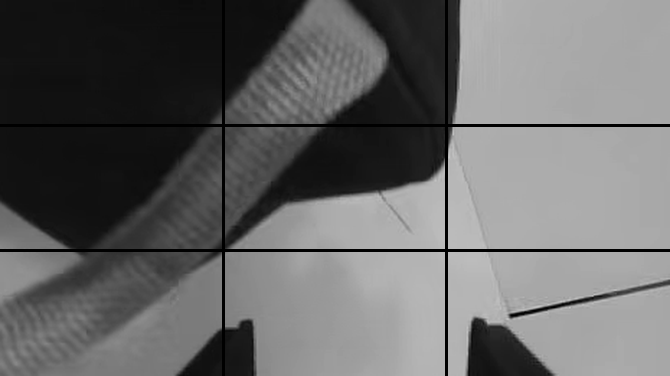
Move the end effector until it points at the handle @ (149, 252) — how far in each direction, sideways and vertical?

3.9 cm to the left / 1.4 cm up

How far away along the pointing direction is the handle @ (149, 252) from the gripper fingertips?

1.9 cm

